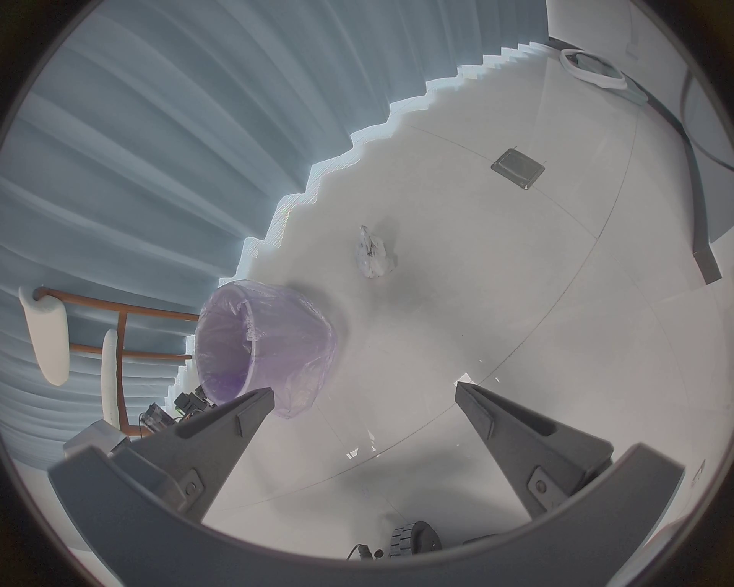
(1) Looking at this photo, is the surface at column 286, row 361 farther from the camera than the surface at column 541, row 221?
Solution: no
(2) Looking at this photo, is the surface at column 207, row 340 farther from the camera than the surface at column 359, row 178?
Solution: no
(3) Looking at this photo, is the surface at column 419, row 311 farther from the camera than the surface at column 249, row 182?
Solution: no
(4) How far does the camera sit from the surface at column 370, row 176? Use a full sentence.
Solution: Relative to the camera, the surface at column 370, row 176 sits at a depth of 57.8 centimeters.
